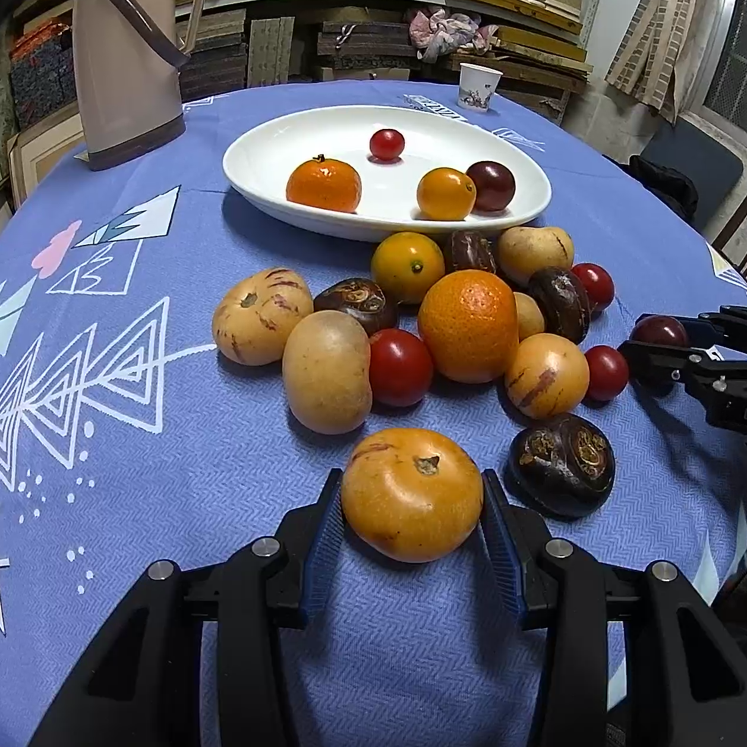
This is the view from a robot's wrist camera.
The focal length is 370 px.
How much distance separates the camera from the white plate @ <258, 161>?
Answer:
23.7 cm
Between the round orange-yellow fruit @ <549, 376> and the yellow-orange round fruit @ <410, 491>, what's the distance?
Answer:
7.9 cm
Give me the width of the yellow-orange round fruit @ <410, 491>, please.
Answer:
4.1 cm
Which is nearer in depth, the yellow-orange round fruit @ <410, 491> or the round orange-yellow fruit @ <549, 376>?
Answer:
The yellow-orange round fruit
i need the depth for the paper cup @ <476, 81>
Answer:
43.5 cm
